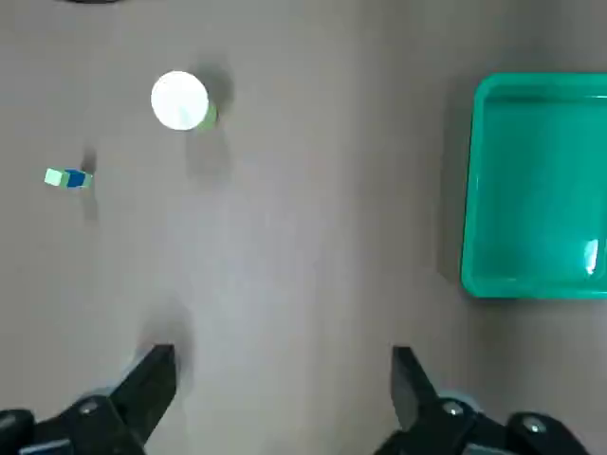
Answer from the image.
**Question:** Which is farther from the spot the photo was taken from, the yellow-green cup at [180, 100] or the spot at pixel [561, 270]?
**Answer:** The spot at pixel [561, 270]

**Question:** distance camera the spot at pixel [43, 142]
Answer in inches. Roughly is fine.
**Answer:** Roughly 23 inches

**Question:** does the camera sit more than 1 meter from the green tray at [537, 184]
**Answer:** Nope

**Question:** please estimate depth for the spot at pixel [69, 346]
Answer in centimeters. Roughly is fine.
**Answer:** Roughly 61 centimeters

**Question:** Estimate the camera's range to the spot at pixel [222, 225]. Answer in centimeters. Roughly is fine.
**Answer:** Roughly 58 centimeters

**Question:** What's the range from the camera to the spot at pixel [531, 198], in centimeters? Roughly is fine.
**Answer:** Roughly 55 centimeters

